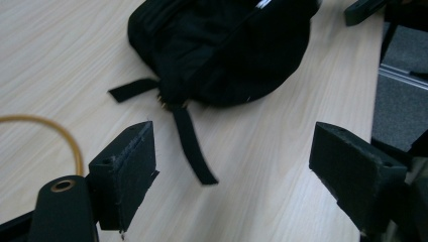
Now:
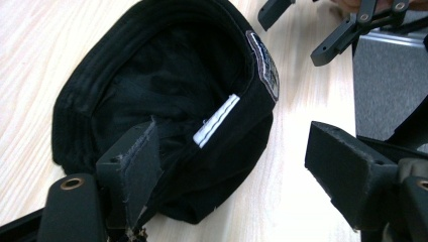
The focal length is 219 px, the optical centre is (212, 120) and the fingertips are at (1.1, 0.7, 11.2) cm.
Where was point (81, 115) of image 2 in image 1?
[146, 31]
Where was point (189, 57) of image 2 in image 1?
[239, 9]
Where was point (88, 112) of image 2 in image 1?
[151, 32]
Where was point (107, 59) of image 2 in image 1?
out of view
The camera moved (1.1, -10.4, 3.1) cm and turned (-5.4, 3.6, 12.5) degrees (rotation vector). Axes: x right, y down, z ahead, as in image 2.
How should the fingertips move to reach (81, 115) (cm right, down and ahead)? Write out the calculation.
Match in image 1: (146, 31)
Lens distortion: small
Corrected for the turn = (146, 31) rotated by (5.4, -3.6, -12.5) degrees = (106, 23)
Disparity in y = 23 - 115 = -92 px
Pixels from centre = 23 - 120 = -97 px
Depth = (focal length * move down - pixels from centre * move ahead) / disparity = (219 * (-10.4) - (-97) * 3.1) / (-92) = (-2277.6 - (-300.7)) / (-92) = -1976.9 / (-92) = 21.5 cm
Right of the camera = (x - centre x) * depth / focal length = (81 - 212) * 21.5 / 219 = -12.9 cm
Down from the camera = (y - centre y) * depth / focal length = (115 - 120) * 21.5 / 219 = -0.5 cm
Offset = (right, down, depth) - fingertips = (-12.9, -0.5, 21.5) - (1.1, 0.7, 11.2) = (-14.0, -1.2, 10.3) cm
Between the fingers? no
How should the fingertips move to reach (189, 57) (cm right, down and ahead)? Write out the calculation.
Match in image 1: (239, 9)
Lens distortion: small
Corrected for the turn = (239, 9) rotated by (5.4, -3.6, -12.5) degrees = (198, -20)
Disparity in y = -20 - 57 = -77 px
Pixels from centre = -20 - 120 = -140 px
Depth = (focal length * move down - pixels from centre * move ahead) / disparity = (219 * (-10.4) - (-140) * 3.1) / (-77) = (-2277.6 - (-434)) / (-77) = -1843.6 / (-77) = 23.9 cm
Right of the camera = (x - centre x) * depth / focal length = (189 - 212) * 23.9 / 219 = -2.5 cm
Down from the camera = (y - centre y) * depth / focal length = (57 - 120) * 23.9 / 219 = -6.9 cm
Offset = (right, down, depth) - fingertips = (-2.5, -6.9, 23.9) - (1.1, 0.7, 11.2) = (-3.6, -7.6, 12.7) cm
Between the fingers? no
